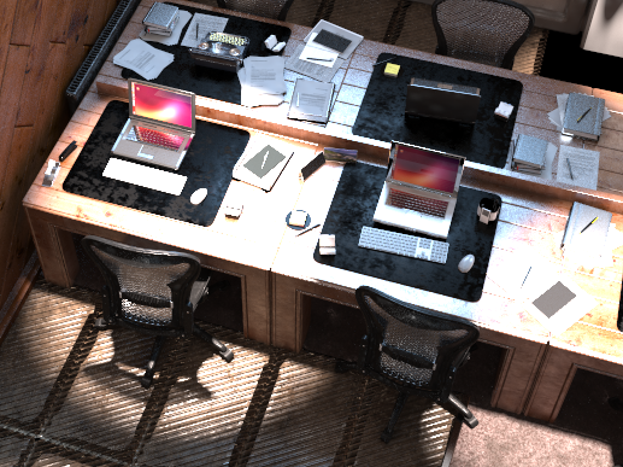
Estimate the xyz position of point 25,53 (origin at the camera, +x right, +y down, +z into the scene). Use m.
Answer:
(-1.46, -0.92, 5.37)

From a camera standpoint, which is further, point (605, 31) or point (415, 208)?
point (605, 31)

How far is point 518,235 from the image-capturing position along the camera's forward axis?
548 centimetres

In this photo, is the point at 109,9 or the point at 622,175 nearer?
the point at 622,175

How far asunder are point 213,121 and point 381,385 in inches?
66.8

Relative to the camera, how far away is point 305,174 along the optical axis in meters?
5.64

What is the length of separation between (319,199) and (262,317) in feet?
2.32

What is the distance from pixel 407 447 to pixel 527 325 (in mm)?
947

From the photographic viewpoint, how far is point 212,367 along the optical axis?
5.84 meters

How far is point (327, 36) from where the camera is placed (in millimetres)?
6283

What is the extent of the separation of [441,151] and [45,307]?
2.38 metres

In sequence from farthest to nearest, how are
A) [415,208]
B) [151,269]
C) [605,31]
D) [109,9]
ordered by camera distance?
1. [605,31]
2. [109,9]
3. [415,208]
4. [151,269]

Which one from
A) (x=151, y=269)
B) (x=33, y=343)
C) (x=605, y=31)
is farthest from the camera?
(x=605, y=31)

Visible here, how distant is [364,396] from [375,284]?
776 millimetres

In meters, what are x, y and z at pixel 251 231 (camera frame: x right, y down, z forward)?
(-0.31, -0.01, 5.46)

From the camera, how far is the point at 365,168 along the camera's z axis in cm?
571

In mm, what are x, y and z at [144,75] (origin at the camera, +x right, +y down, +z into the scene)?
(-965, -907, 6072)

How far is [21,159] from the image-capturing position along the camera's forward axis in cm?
565

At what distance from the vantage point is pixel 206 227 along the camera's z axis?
17.9ft

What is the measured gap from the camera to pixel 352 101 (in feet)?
19.7

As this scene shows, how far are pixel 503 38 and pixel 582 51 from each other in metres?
1.34

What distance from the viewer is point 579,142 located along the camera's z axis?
19.2 feet

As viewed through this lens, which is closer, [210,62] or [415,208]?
[415,208]
